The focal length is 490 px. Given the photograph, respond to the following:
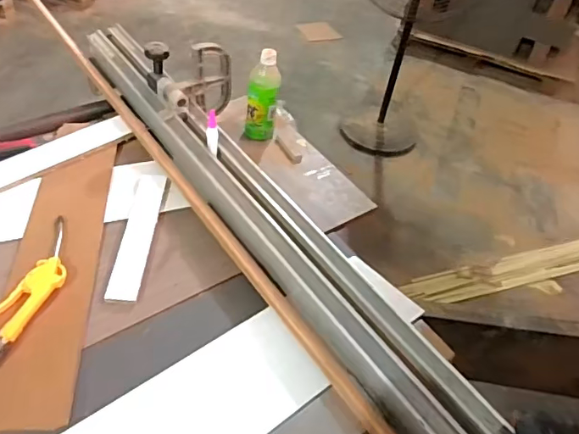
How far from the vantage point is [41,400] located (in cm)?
65.0

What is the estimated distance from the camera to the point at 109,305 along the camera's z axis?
2.459ft

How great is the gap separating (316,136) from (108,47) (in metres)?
1.781

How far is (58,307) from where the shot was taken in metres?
0.732

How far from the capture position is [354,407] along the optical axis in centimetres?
66.6

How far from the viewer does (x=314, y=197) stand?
968 millimetres

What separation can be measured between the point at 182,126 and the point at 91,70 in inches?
14.07

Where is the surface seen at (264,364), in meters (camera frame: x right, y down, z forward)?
(-0.036, 0.207, 0.714)

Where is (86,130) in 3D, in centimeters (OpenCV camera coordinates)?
(-42.2, -18.0, 98.8)

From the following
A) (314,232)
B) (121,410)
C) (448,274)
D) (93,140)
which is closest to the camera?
(121,410)

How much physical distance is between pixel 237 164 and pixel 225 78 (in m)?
0.239

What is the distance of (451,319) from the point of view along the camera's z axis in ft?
4.073

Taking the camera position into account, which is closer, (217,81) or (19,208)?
(19,208)

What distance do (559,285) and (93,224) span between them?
1.768 meters

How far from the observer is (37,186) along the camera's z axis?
0.886m

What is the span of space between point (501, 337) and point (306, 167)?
0.717 meters

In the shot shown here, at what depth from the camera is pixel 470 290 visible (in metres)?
1.843

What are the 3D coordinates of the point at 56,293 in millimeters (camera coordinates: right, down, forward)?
(-354, 114, 745)

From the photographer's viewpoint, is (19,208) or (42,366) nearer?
(42,366)

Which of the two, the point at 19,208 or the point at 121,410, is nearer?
the point at 121,410

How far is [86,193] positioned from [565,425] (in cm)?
153.9

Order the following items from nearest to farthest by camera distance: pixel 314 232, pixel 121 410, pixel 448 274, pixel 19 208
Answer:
pixel 121 410 < pixel 314 232 < pixel 19 208 < pixel 448 274

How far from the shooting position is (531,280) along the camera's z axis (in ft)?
6.313
